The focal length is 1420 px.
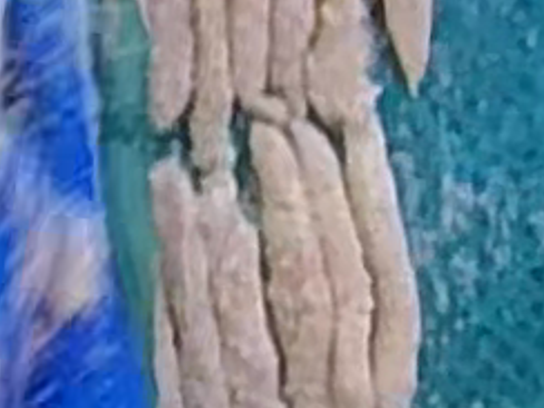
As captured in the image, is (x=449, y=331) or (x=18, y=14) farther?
(x=449, y=331)

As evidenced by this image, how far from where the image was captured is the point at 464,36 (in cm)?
55.7

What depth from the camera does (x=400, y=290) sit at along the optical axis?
0.55 m

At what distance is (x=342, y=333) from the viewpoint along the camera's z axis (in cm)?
54.5

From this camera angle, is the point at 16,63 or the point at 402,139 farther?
the point at 402,139

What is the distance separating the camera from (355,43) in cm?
54.1

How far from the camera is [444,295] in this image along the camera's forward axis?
1.857 ft

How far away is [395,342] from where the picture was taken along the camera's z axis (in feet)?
1.83

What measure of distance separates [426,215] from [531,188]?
43 mm

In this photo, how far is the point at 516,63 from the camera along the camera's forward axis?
0.56 meters

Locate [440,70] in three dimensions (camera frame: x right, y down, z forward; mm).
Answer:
(65, -52, 557)

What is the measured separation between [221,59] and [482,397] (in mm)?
171

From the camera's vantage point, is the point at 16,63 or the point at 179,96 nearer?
the point at 16,63

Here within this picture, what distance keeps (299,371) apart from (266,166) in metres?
0.08

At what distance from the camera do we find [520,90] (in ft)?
1.85

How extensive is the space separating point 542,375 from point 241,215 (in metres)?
0.14

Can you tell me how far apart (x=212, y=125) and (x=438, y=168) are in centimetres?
9.1

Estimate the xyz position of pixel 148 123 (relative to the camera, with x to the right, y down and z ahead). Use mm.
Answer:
(-45, -30, 521)

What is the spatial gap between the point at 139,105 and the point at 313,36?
7.2cm

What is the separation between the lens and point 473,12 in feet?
1.83

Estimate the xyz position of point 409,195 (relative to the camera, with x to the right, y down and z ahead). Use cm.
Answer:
(5.3, -0.4, 56.0)
